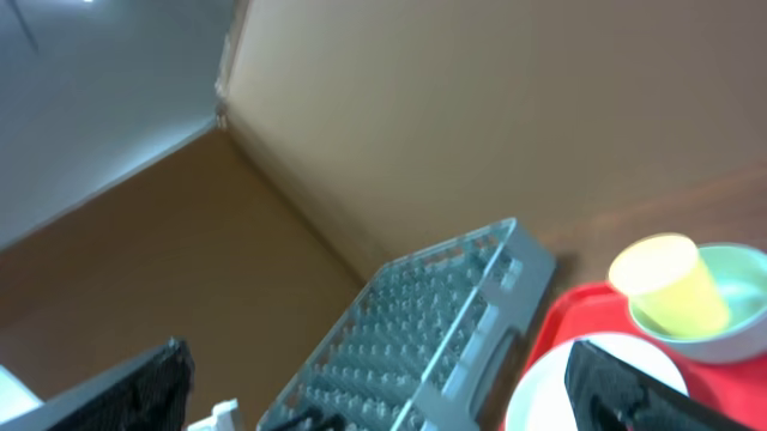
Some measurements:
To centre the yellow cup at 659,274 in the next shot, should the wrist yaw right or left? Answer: right
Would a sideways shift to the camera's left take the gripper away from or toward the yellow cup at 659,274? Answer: away from
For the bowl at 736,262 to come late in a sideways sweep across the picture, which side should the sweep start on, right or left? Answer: left
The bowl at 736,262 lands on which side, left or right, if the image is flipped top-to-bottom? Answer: right
